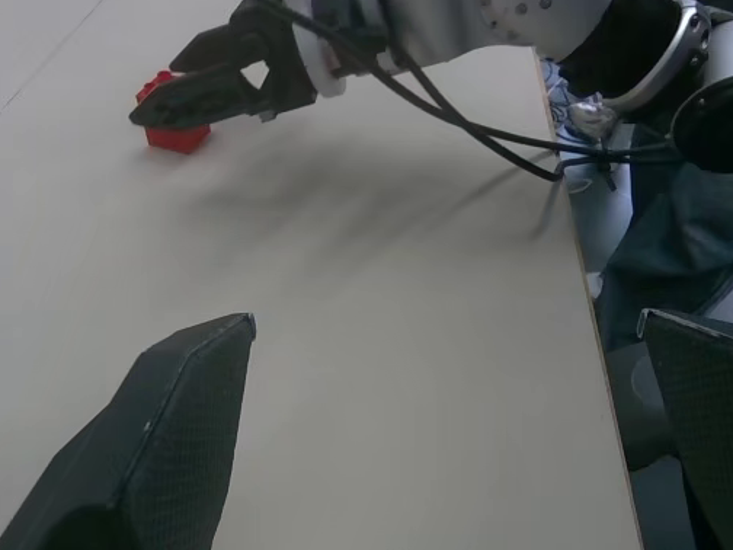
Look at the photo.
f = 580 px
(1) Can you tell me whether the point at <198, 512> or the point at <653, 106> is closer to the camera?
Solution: the point at <198, 512>
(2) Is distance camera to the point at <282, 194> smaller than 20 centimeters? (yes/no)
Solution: no
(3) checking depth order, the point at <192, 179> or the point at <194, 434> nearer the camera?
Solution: the point at <194, 434>
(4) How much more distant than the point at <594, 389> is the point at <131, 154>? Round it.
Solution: 10 centimeters
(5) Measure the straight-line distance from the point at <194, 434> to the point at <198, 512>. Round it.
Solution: 1 centimeter
